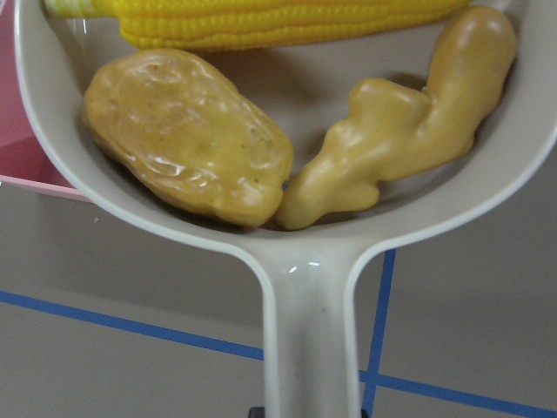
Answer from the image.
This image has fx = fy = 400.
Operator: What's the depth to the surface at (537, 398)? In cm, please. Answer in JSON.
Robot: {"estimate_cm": 36.5}
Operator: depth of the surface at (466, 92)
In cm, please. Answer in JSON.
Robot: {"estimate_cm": 16.6}
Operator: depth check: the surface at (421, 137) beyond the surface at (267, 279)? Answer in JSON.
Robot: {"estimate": true}
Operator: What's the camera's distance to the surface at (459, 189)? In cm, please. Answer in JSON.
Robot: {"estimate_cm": 15.7}
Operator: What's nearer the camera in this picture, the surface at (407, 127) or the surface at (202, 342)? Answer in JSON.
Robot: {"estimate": "surface at (407, 127)"}
